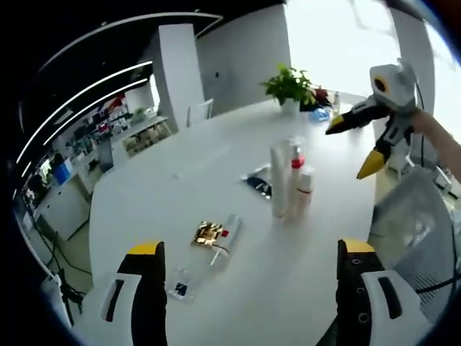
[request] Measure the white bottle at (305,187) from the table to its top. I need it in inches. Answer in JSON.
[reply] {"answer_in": 4.6}
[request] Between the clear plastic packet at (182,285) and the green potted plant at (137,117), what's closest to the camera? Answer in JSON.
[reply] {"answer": "clear plastic packet"}
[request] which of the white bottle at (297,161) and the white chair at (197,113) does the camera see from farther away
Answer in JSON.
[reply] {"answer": "white chair"}
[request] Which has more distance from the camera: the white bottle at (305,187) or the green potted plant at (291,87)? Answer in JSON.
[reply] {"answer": "green potted plant"}
